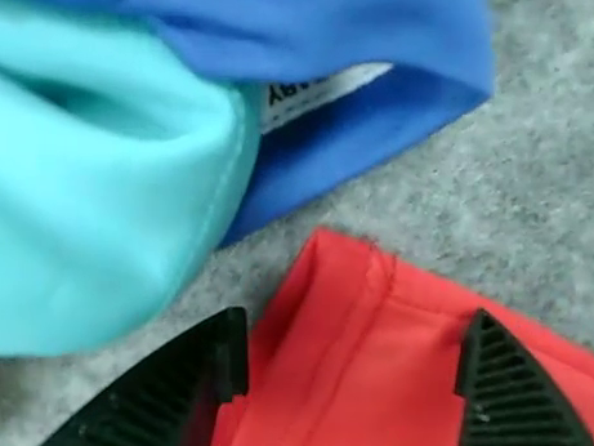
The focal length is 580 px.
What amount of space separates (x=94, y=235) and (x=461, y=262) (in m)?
0.08

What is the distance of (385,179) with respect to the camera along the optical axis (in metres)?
0.12

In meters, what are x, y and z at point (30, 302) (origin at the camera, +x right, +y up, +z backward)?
(-0.036, -0.011, -0.078)

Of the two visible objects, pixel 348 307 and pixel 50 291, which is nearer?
pixel 50 291

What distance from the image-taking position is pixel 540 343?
136 millimetres

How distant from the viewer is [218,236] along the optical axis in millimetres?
88

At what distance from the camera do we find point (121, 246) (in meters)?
0.08

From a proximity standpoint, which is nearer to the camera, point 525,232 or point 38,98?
point 38,98

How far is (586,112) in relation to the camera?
0.402 feet

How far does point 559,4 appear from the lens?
0.11 metres

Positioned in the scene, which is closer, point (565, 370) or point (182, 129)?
point (182, 129)

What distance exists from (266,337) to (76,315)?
0.182 feet

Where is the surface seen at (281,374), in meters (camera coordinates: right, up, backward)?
(-0.003, -0.034, -0.131)

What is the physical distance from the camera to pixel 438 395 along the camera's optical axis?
136mm

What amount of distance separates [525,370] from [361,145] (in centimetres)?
4.9

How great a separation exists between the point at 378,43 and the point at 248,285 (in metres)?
0.07

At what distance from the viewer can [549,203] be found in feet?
0.42

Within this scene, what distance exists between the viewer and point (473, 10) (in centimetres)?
8.2

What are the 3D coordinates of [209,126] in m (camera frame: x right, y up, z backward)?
(-0.011, 0.012, -0.075)

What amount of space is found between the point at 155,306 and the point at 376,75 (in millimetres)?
55

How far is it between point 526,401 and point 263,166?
2.33 inches
